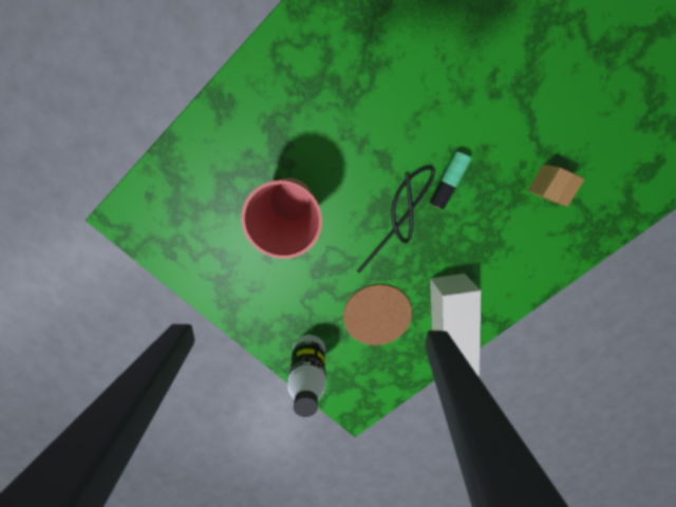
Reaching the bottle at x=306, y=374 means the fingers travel 3cm left, 25cm down and 22cm forward.
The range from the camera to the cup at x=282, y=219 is 44cm.
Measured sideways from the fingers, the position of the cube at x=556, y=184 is 27cm right.
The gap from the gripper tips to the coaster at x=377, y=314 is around 39cm.
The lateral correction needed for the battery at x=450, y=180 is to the right.
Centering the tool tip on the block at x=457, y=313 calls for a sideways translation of 16cm right.
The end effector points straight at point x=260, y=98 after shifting 9cm left and 6cm up.
